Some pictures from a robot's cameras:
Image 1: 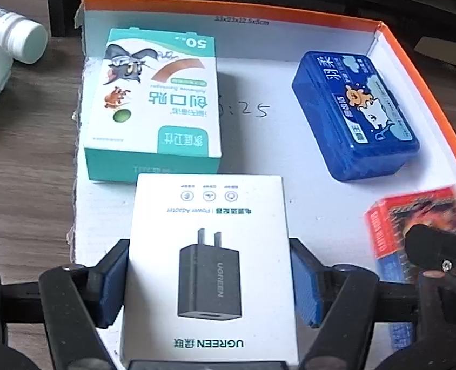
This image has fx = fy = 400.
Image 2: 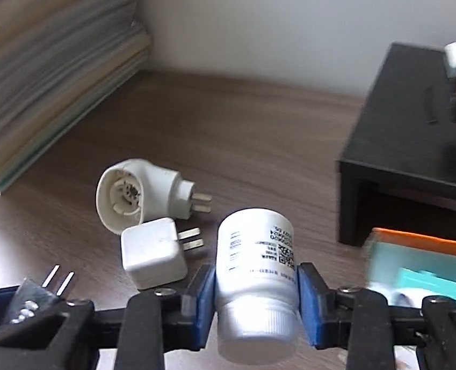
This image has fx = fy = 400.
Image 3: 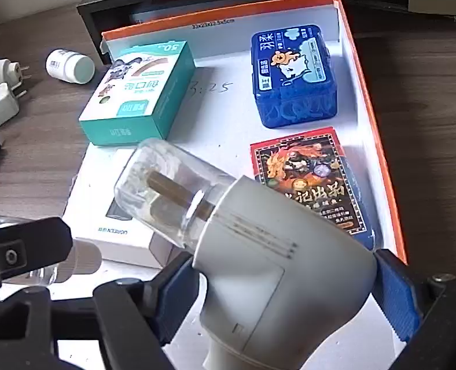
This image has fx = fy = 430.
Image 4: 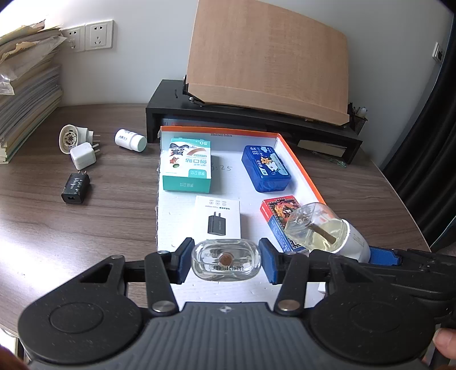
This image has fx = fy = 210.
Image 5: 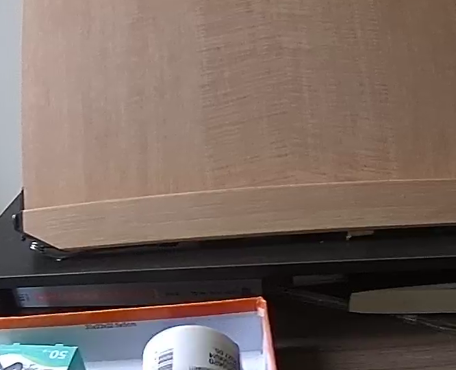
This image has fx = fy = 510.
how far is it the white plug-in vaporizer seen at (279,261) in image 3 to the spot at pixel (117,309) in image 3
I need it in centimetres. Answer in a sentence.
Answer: They're about 4.9 cm apart.
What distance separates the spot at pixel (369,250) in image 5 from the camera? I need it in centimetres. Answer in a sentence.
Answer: The depth is 35.8 cm.
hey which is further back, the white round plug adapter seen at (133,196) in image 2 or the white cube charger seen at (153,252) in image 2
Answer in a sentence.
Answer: I'd go with the white round plug adapter.
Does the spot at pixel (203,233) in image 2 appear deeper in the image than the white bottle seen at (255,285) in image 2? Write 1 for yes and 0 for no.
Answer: 1
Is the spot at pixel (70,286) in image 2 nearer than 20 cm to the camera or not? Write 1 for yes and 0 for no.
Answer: 0
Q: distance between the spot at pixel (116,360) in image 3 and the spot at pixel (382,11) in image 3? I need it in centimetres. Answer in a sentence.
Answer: They're about 42.4 cm apart.
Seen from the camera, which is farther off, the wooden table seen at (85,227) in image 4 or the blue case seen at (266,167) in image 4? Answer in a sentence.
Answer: I'd go with the blue case.
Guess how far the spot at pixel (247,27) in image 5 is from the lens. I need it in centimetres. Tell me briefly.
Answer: Around 40.6 cm.
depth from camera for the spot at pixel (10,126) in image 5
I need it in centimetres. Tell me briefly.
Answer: About 55.5 cm.
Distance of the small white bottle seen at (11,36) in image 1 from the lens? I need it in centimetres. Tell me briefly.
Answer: About 23.1 cm from the camera.
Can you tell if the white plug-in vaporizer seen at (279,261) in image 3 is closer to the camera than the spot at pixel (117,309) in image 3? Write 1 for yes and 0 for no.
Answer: 0
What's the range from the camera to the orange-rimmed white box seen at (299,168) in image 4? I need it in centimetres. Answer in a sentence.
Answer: I'd say 34.1 cm.
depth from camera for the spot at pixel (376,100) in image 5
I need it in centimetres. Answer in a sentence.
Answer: It's about 39.3 cm away.
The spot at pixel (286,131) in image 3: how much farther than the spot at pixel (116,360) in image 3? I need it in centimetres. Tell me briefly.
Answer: About 24.5 cm.
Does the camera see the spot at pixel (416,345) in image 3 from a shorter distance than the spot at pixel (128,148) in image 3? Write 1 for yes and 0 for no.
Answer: 1
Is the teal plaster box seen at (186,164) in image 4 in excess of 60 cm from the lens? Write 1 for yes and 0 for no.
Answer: 0
